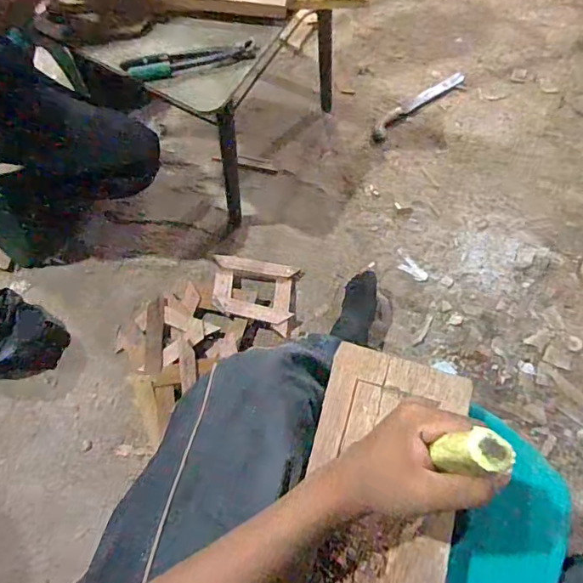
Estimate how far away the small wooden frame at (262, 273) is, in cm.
113.3
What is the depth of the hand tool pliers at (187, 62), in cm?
84.8
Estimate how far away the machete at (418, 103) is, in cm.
137.2
